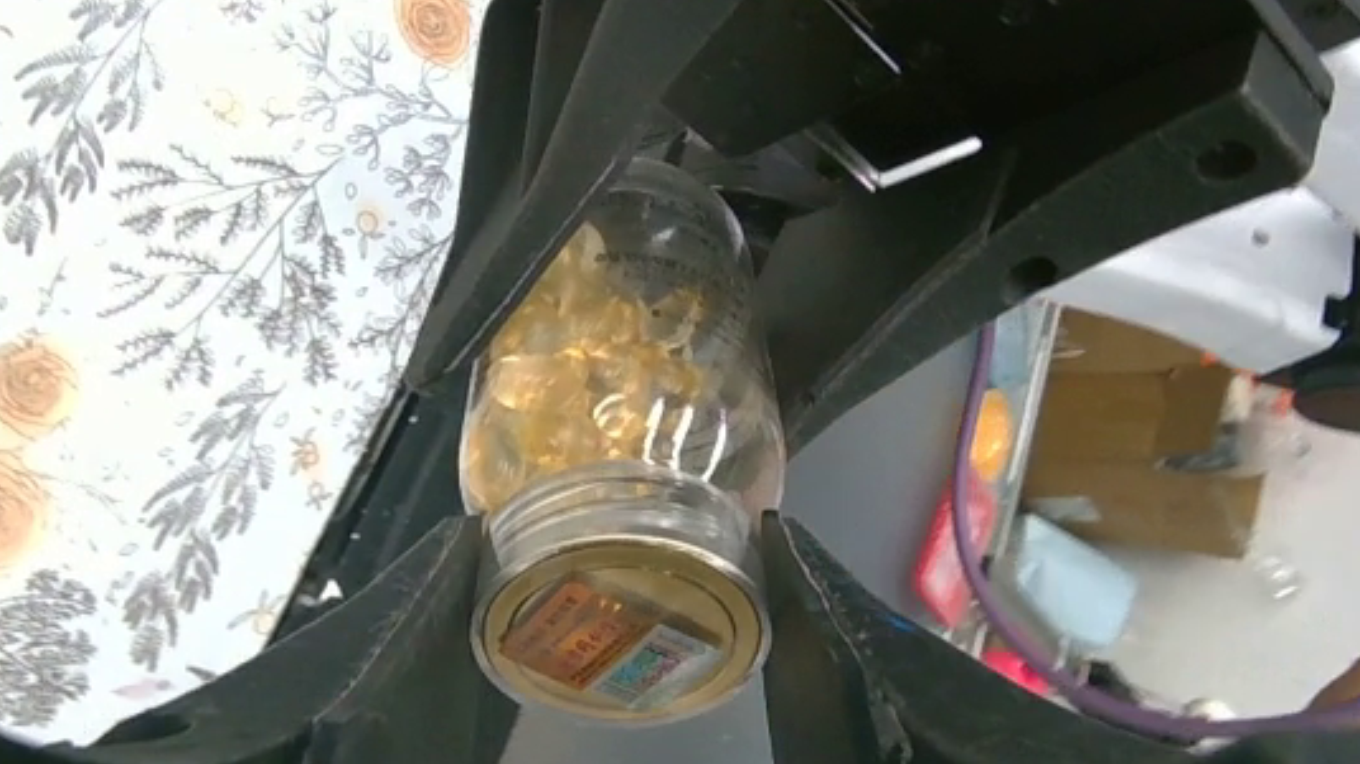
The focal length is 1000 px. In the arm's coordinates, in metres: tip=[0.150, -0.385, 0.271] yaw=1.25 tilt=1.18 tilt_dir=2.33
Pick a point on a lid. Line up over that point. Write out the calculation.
Lid: pixel (627, 630)
Spot straight below the gripper: (45, 513)
Gap right in the picture ≈ -0.016 m, ignoring height (the point only appears right of the landing spot because of the viewpoint)
Gap up in the picture ≈ -0.010 m
Picture right, in the arm's axes = (cos(yaw), sin(yaw)) = (cos(1.25), sin(1.25)) = (0.315, 0.949)
Picture up, in the arm's axes = (-sin(yaw), cos(yaw)) = (-0.949, 0.315)
Move = gap right × picture right + gap up × picture up = -0.016 × (0.315, 0.949) + (-0.010) × (-0.949, 0.315) = (0.004, -0.018) m
Target = tip + move = (0.150, -0.385) + (0.004, -0.018) = (0.154, -0.403) m
Distance to move = √(0.004² + (-0.018)²) = 0.018 m
Already lined up (within 0.02 m)? 0.018 < 0.02, so yes
